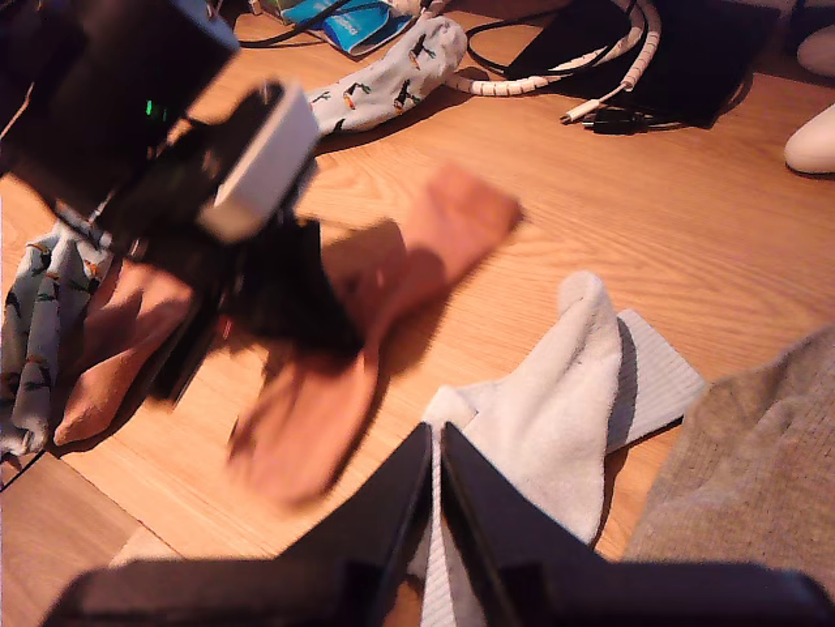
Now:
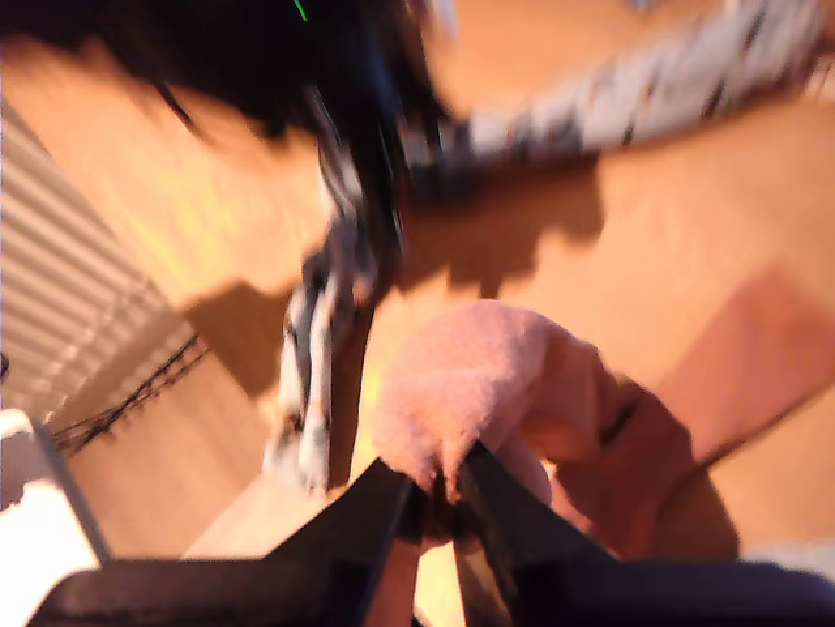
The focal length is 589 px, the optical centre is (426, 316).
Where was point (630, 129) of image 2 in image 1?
[340, 121]
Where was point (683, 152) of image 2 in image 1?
[389, 143]
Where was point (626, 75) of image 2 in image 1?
[336, 87]
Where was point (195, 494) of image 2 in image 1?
out of view
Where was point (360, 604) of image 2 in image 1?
on the gripper
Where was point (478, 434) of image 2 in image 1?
moved
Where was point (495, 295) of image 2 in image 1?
hidden
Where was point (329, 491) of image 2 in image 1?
[58, 461]
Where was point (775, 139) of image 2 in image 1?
[456, 126]
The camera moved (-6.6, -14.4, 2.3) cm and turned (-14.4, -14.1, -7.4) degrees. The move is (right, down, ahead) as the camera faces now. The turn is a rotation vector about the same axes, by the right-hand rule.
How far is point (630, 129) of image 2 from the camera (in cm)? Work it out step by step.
In image 1: (340, 121)
Lens distortion: small
With the camera's turn undone = (340, 121) rotated by (14.4, 14.1, 7.4) degrees = (524, -64)
Shift in y = -64 − 129 = -193 px
Pixels from centre = -64 − 316 = -380 px
Depth = (focal length × move down − pixels from centre × move ahead) ÷ shift = (589 × (-14.4) − (-380) × 2.3) ÷ (-193) = (-8481.6 − (-874)) ÷ (-193) = -7607.6 ÷ (-193) = 39.4 cm
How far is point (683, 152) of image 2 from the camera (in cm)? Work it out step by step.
In image 1: (389, 143)
Lens distortion: small
With the camera's turn undone = (389, 143) rotated by (14.4, 14.1, 7.4) degrees = (577, -35)
Shift in y = -35 − 152 = -187 px
Pixels from centre = -35 − 316 = -351 px
Depth = (focal length × move down − pixels from centre × move ahead) ÷ shift = (589 × (-14.4) − (-351) × 2.3) ÷ (-187) = (-8481.6 − (-807.3)) ÷ (-187) = -7674.3 ÷ (-187) = 41.0 cm
